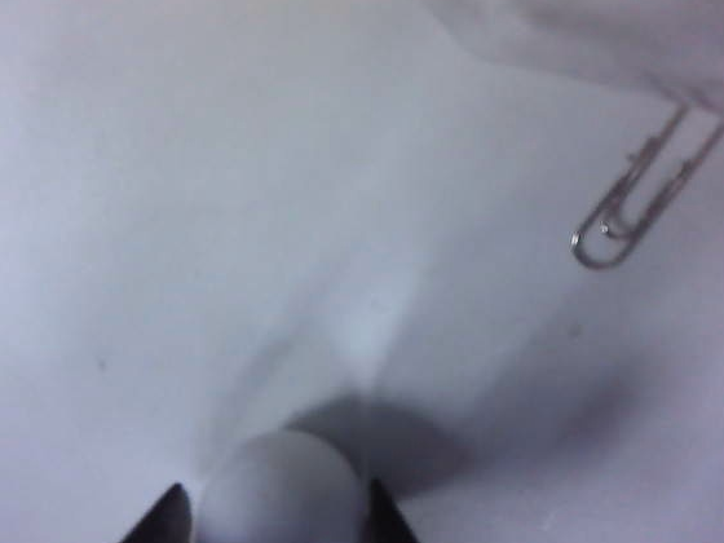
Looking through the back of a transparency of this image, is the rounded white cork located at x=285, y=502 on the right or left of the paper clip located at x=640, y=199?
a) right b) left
a
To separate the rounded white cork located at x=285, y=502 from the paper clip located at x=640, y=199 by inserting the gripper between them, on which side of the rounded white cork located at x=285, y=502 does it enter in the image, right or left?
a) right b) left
a
